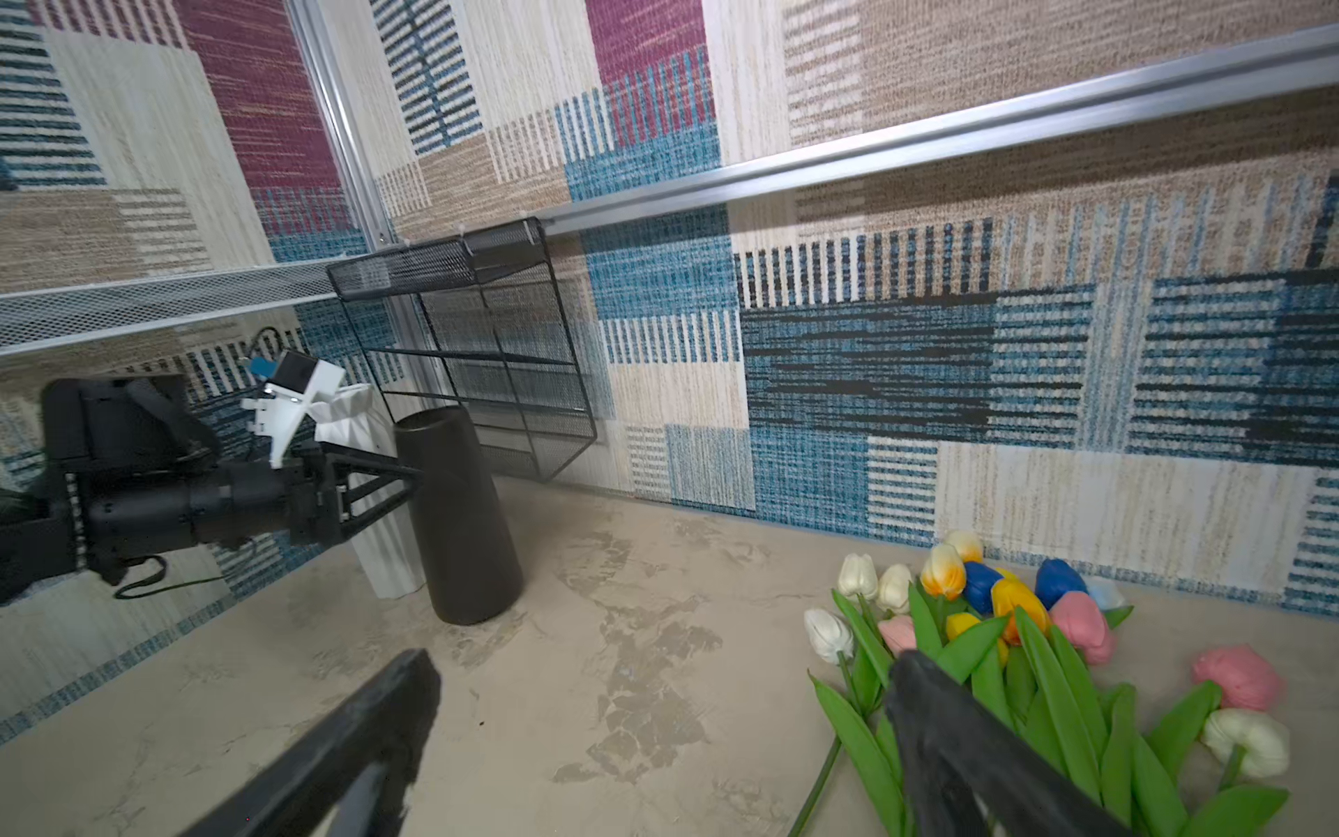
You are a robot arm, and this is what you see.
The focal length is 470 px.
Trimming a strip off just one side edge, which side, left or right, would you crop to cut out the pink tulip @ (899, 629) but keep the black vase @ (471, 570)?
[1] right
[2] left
1
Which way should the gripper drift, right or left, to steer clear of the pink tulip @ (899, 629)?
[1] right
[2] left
2
